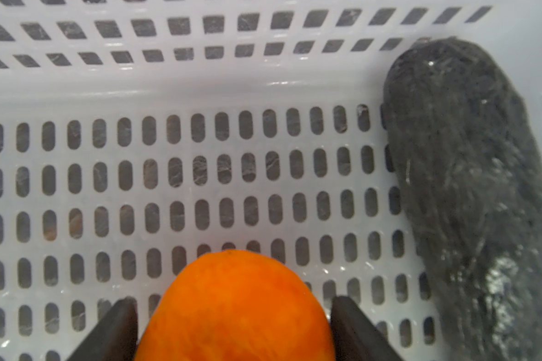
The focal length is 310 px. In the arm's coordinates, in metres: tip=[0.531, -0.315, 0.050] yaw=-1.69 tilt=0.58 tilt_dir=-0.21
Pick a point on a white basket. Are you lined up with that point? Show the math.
White basket: at (210, 95)
Spot straight below the gripper: (224, 322)
Offset right in the picture ~ -0.004 m
Offset up in the picture ~ 0.071 m
Picture right, in the arm's axes = (cos(yaw), sin(yaw)) = (cos(-1.69), sin(-1.69)) = (-0.119, -0.993)
Picture up, in the arm's axes = (-sin(yaw), cos(yaw)) = (0.993, -0.119)
Move = offset right * picture right + offset up * picture up = -0.004 * (-0.119, -0.993) + 0.071 * (0.993, -0.119) = (0.071, -0.004) m
Goal = tip + move = (0.531, -0.315) + (0.071, -0.004) = (0.602, -0.319) m
Length of the move = sqrt(0.071**2 + (-0.004)**2) = 0.071 m
Lined up (within 0.02 m)? 0.071 >= 0.02, so no
